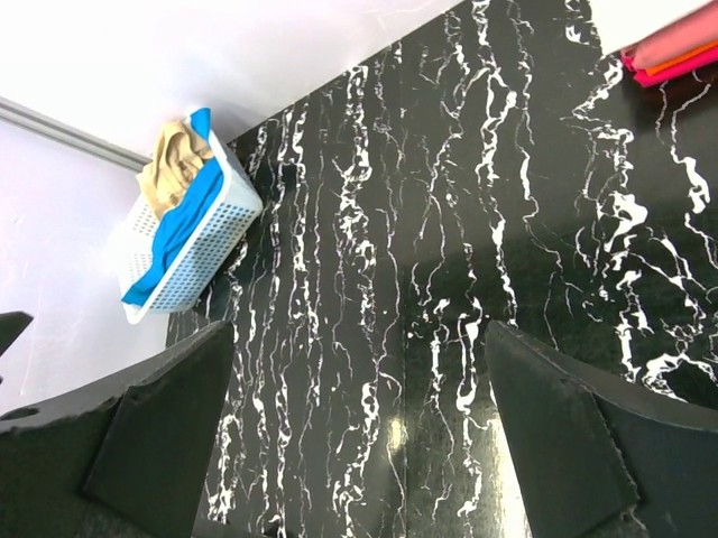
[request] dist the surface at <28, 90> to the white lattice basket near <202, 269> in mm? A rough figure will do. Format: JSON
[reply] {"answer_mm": 425}
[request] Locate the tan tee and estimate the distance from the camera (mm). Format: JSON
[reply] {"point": [176, 158], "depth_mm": 841}
